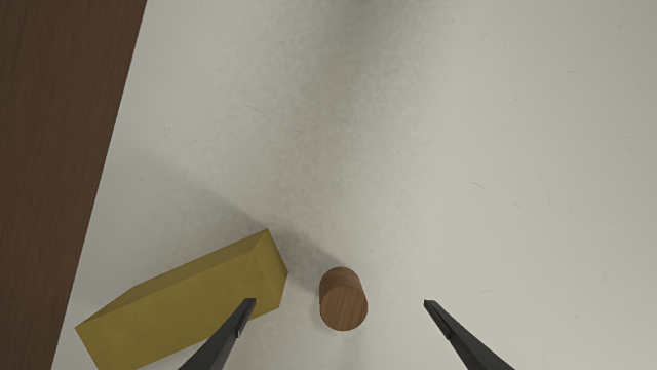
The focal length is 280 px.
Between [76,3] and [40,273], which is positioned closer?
[76,3]

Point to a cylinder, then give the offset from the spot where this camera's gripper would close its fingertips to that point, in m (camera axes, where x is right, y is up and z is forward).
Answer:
(342,299), offset (0.006, -0.034, 0.086)

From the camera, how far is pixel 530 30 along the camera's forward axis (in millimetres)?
271

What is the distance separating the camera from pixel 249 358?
29.3cm

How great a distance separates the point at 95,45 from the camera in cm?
105.8

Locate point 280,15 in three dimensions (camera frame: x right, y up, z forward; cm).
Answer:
(-4.5, 15.8, 26.1)

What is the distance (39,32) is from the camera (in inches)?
41.17

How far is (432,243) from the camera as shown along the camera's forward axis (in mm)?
288

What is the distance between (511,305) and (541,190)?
0.414 feet

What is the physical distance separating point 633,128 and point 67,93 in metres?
1.562

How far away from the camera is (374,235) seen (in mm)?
285

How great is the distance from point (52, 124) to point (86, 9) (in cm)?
45.5

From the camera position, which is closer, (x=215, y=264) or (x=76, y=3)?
(x=215, y=264)

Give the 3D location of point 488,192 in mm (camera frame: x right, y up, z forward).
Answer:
(164, -8, 285)

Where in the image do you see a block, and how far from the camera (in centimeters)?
(185, 304), 21.4 centimeters

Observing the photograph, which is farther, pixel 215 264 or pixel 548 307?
pixel 548 307

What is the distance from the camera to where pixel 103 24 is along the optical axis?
1.051 metres

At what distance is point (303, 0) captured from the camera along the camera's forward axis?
260 millimetres

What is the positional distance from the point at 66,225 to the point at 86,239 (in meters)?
1.181
